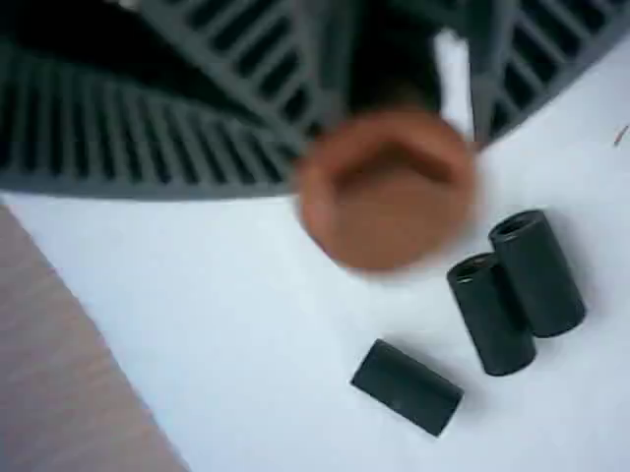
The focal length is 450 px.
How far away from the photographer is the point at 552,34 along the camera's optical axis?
192 millimetres

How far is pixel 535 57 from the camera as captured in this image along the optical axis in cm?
19.2

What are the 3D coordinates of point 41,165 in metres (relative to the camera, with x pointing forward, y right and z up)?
(0.195, -0.114, 0.028)

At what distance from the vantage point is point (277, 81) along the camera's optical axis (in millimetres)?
194

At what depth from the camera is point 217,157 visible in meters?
0.195

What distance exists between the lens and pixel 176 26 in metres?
0.193

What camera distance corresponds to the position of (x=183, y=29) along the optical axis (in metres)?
0.193

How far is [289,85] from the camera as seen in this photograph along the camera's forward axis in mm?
193

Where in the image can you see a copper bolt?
[386,187]

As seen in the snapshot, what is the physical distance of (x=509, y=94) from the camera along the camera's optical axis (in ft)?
0.621

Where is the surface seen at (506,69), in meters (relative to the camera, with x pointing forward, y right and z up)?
(0.192, 0.086, 0.069)
